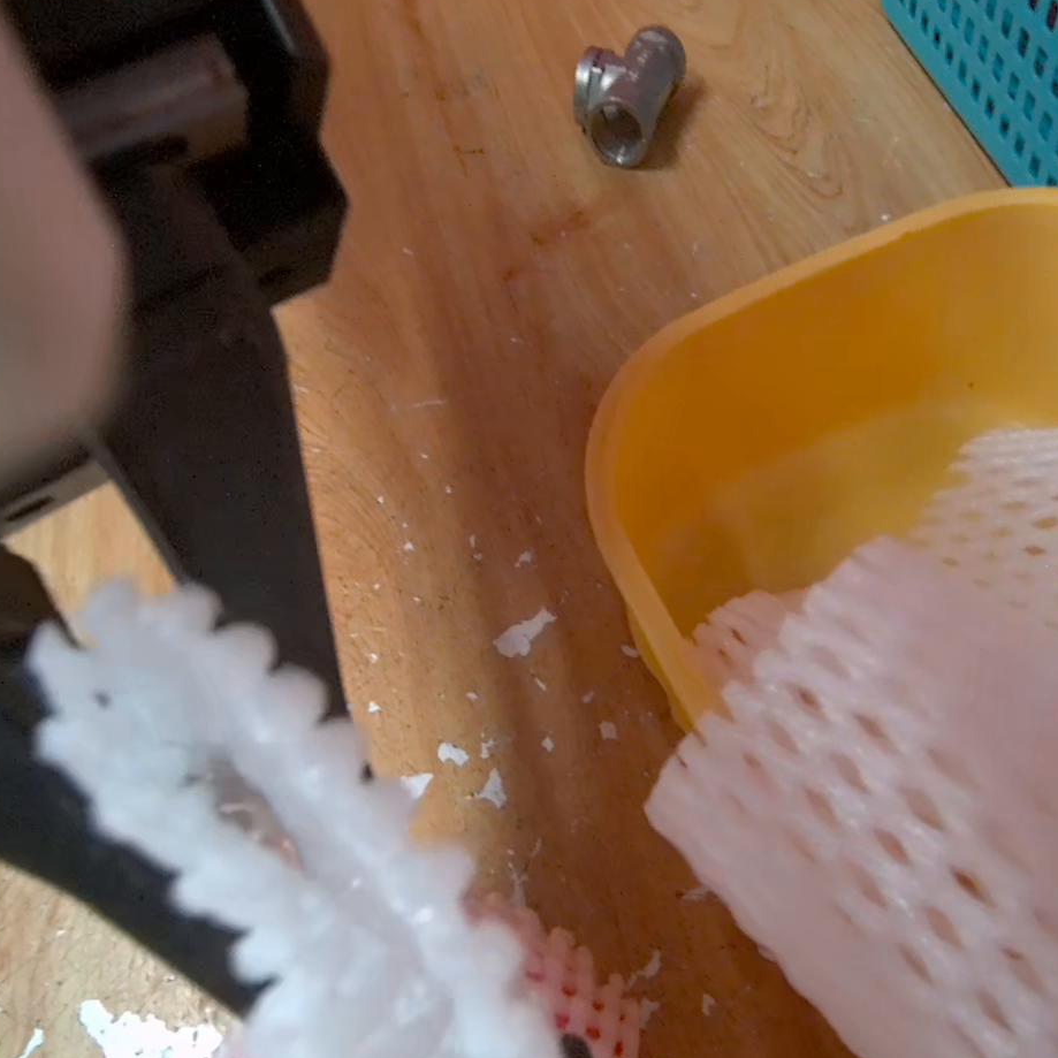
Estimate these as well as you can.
<question>Across the image, toward the small metal fitting, which way does the yellow tray at <1043, 304> need to go? Left or right? Answer in JSON.</question>
<answer>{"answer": "left"}</answer>
<question>Does the small metal fitting come in wider than 22 mm? Answer in JSON.</question>
<answer>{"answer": true}</answer>
<question>Destination is the yellow tray at <1043, 304>. Moving the small metal fitting there: closer to the camera or farther from the camera? Answer in JSON.</question>
<answer>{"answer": "closer"}</answer>
<question>Toward the small metal fitting in the image: is the yellow tray at <1043, 304> moved up or down? Answer in JSON.</question>
<answer>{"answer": "up"}</answer>
